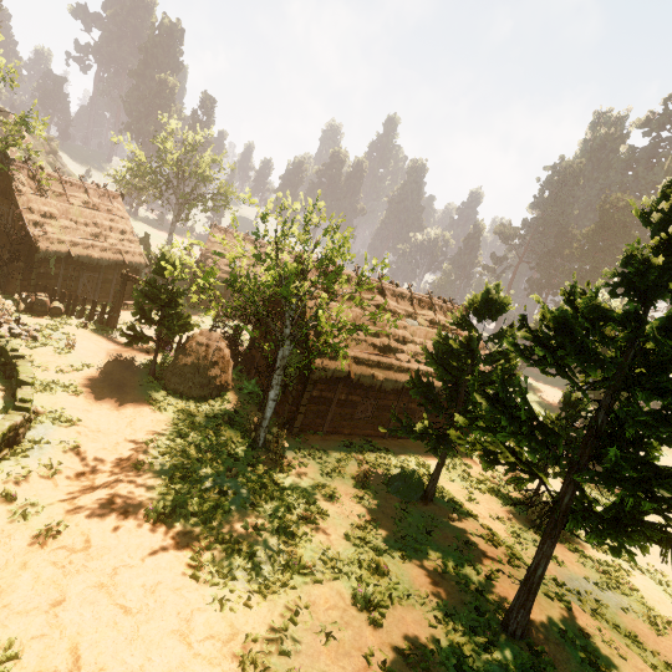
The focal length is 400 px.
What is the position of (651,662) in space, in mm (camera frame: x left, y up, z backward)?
(-8932, -9281, -11524)

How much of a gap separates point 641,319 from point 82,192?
1290 inches

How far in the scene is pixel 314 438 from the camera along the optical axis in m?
18.9

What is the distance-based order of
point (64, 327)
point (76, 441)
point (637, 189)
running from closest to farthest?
point (76, 441) → point (64, 327) → point (637, 189)

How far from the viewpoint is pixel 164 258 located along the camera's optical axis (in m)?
18.3

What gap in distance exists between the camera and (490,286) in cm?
1461

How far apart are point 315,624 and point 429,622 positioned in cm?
303

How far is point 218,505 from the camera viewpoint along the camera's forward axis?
12.4 meters

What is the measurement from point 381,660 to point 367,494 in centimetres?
671

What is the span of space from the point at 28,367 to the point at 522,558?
62.9 ft

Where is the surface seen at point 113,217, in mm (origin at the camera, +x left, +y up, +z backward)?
(16670, 8865, -29412)

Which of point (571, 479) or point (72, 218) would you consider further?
point (72, 218)

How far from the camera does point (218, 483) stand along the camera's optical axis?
1363 centimetres

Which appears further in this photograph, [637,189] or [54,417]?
[637,189]

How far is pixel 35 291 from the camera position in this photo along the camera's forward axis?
2360 centimetres

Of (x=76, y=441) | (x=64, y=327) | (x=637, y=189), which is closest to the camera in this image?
(x=76, y=441)

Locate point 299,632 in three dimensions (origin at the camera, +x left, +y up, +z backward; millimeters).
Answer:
(855, -6836, -9129)

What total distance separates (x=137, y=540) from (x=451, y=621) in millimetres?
8437

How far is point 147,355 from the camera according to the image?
22.0 m

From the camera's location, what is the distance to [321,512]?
13.7 metres

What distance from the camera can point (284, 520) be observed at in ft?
41.8

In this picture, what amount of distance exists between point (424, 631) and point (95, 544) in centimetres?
852

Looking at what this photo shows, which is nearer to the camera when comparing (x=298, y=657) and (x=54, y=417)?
(x=298, y=657)
